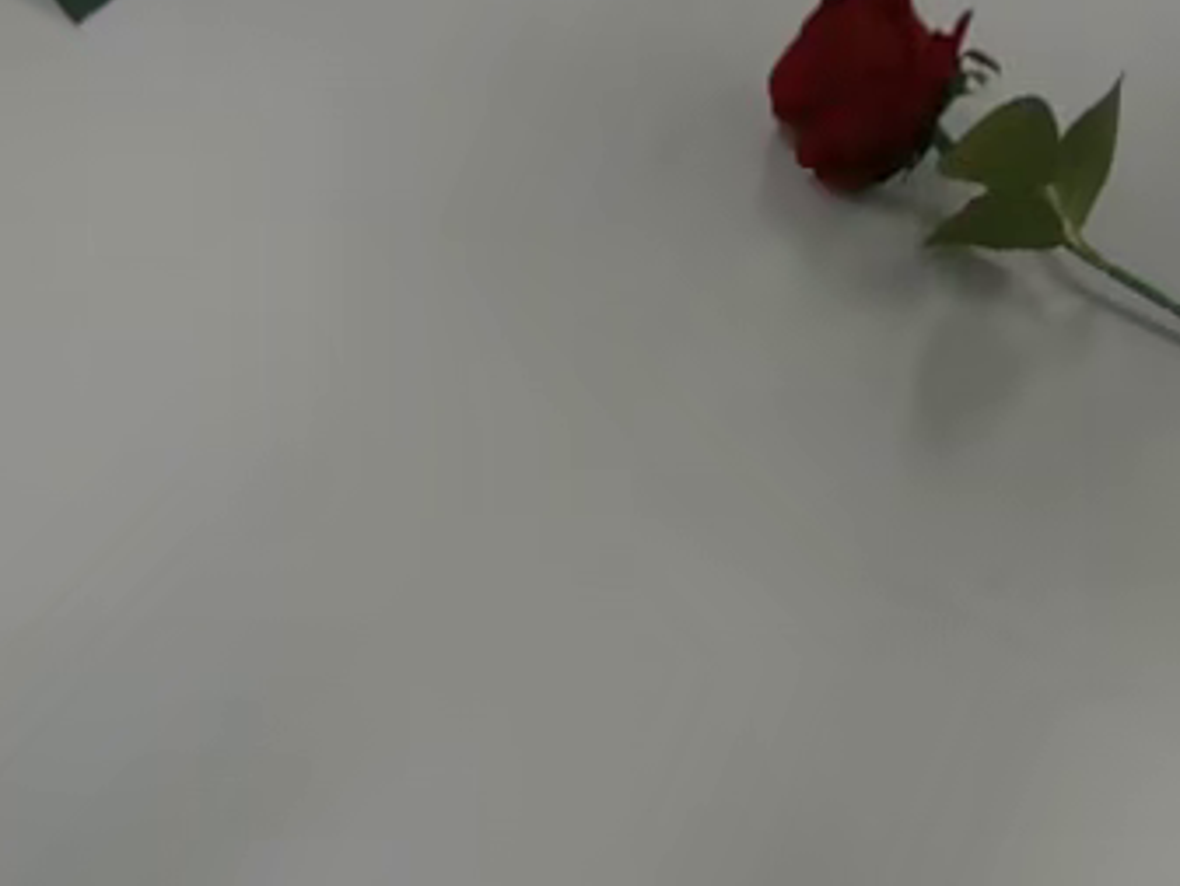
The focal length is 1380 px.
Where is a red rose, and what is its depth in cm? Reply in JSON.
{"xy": [863, 92], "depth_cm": 50.7}
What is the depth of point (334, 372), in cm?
42.5
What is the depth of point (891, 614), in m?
0.443
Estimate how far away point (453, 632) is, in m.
0.393
